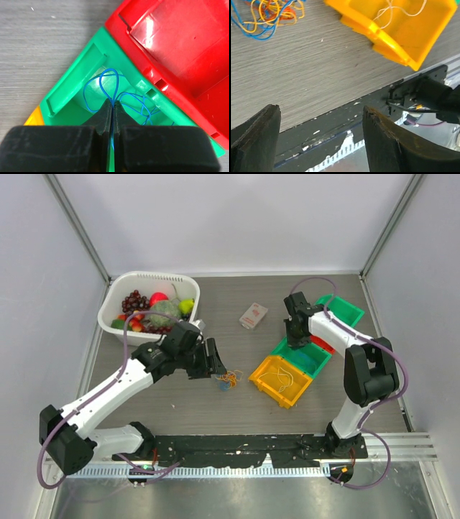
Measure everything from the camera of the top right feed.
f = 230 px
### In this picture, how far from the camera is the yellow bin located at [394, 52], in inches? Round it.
About 13 inches.

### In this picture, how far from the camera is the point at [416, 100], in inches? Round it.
About 21 inches.

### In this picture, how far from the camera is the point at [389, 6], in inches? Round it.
About 14 inches.

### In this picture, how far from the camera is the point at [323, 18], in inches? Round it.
About 12 inches.

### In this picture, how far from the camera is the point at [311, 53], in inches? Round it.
About 13 inches.

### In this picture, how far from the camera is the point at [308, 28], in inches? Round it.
About 12 inches.

